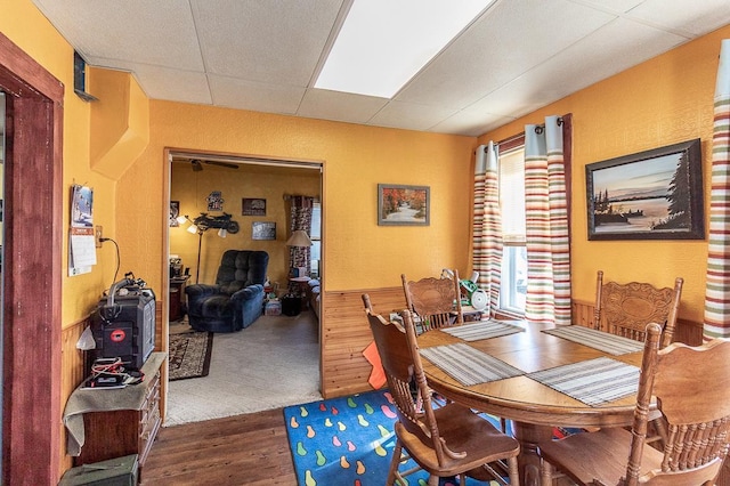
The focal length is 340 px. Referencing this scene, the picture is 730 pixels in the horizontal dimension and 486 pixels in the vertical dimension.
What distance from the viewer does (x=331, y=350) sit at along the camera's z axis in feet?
9.98

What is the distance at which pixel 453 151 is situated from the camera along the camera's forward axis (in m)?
3.53

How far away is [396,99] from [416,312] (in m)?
1.64

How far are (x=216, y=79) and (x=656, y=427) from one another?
3.21m

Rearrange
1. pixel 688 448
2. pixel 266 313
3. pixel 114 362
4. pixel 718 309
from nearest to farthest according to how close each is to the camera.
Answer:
pixel 688 448 < pixel 718 309 < pixel 114 362 < pixel 266 313

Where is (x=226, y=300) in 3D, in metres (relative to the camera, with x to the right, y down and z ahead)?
(-2.07, 0.86, 5.01)

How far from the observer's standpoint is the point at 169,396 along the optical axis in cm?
293

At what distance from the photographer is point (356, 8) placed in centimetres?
171

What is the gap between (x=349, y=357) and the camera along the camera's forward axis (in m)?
3.09

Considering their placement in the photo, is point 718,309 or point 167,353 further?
point 167,353

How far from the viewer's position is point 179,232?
6133 mm

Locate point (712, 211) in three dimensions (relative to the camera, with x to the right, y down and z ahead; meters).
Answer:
(1.75, -0.16, 1.69)

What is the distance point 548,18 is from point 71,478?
3442 millimetres

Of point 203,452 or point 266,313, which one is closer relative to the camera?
point 203,452

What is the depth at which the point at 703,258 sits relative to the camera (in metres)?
1.83

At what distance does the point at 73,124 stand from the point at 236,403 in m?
2.32

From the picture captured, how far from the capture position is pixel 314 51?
196cm

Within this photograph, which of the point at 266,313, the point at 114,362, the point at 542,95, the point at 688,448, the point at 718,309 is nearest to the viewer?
the point at 688,448

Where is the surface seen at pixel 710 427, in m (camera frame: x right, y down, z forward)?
(1.06, 0.56, 1.03)

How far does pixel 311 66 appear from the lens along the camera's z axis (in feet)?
6.98

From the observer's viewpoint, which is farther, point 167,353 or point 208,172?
point 208,172

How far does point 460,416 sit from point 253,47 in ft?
7.52

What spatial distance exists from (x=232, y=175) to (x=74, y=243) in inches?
185
